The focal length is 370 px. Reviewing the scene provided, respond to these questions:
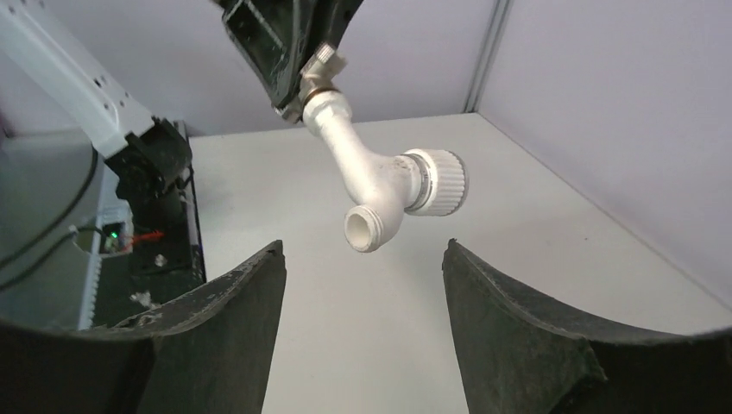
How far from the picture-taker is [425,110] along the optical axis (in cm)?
99.4

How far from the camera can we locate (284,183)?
0.651m

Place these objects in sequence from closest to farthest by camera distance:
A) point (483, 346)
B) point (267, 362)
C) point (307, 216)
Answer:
point (483, 346), point (267, 362), point (307, 216)

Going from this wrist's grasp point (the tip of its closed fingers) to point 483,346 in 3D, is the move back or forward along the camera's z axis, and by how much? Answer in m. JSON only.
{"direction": "back", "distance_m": 0.051}

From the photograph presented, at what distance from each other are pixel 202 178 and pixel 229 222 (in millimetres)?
130

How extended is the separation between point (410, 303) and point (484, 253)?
16.3 centimetres

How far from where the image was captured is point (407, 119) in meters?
0.904

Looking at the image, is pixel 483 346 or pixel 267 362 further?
pixel 267 362

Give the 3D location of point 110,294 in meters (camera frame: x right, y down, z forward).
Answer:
(-0.307, 0.104, 0.437)

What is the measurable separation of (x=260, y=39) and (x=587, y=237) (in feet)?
2.035

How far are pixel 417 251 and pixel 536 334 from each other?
0.495 meters

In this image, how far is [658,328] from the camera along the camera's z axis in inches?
19.79

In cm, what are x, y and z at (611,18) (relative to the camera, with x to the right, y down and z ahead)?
(43.6, -34.0, 66.2)

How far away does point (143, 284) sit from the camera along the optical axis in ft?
1.487

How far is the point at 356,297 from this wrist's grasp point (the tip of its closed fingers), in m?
0.349

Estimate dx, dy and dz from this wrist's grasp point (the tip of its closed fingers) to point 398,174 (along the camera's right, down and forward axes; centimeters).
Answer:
(1.6, -3.2, 2.9)

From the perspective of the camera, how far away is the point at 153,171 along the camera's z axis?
0.439 m

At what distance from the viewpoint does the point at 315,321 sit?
0.450 meters

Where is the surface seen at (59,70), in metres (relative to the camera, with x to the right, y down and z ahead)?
(-0.321, -0.142, 0.382)

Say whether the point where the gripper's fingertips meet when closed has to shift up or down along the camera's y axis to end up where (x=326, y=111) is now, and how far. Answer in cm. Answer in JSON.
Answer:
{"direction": "up", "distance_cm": 6.8}

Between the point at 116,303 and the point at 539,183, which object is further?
the point at 539,183

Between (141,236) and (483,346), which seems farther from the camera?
(141,236)

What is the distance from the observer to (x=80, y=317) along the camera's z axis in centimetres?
41.1

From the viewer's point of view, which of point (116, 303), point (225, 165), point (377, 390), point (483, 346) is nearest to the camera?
point (483, 346)

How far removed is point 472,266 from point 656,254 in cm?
68.5

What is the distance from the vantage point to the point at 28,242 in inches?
18.95

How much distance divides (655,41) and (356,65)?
0.552m
